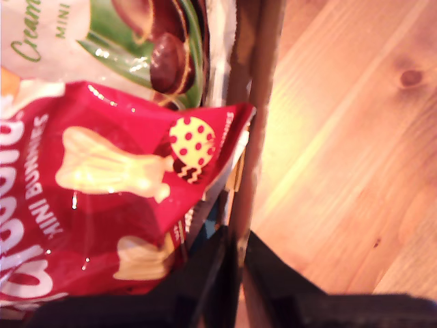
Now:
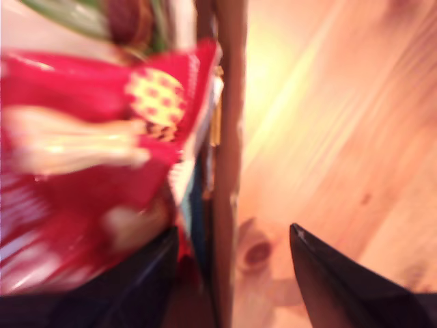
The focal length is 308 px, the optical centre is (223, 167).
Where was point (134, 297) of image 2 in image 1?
on the gripper
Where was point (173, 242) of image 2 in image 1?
on the gripper
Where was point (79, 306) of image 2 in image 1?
on the gripper
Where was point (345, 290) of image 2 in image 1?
on the gripper
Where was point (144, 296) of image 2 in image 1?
on the gripper
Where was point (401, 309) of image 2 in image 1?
on the gripper
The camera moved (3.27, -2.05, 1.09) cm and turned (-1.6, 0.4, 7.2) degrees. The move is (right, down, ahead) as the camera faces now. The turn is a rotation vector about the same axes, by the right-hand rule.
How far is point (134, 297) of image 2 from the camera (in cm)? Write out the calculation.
Same point in image 1: it moves with the camera, so can't triangulate
Estimated depth ≈ 8.7 cm
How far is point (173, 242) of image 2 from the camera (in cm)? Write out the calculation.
Same point in image 1: it moves with the camera, so can't triangulate
Estimated depth ≈ 11.9 cm
